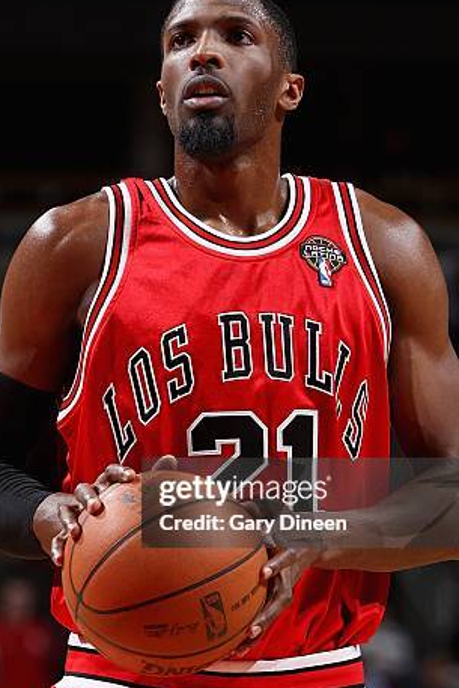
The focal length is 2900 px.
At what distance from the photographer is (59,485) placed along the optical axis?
6.59 metres

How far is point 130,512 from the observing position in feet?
16.6

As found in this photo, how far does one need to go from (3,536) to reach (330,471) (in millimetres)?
698

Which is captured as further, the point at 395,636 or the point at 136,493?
the point at 395,636

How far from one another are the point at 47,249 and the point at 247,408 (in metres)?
0.57

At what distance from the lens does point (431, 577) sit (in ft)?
79.7

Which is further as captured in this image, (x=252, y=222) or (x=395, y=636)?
(x=395, y=636)

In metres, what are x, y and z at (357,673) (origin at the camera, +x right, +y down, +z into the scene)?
(0.27, 0.69, 6.10)

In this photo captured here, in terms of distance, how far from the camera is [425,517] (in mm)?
5892

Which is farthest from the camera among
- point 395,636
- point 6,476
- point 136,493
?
point 395,636

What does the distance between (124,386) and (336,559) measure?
0.65m

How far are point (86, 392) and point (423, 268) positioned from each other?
81 cm

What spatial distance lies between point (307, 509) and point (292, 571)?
574mm

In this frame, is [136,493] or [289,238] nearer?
[136,493]

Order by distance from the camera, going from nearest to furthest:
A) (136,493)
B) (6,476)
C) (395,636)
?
(136,493) < (6,476) < (395,636)

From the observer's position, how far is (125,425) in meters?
5.92

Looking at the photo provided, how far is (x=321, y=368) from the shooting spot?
19.5 feet

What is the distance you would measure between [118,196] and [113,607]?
142 cm

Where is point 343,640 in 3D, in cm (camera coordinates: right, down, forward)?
(24, 62, 606)

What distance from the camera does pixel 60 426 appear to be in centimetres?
612

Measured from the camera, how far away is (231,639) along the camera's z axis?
5.11 m

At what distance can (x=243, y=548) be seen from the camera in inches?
200

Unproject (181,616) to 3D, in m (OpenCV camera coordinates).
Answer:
(-0.08, 0.47, 5.02)
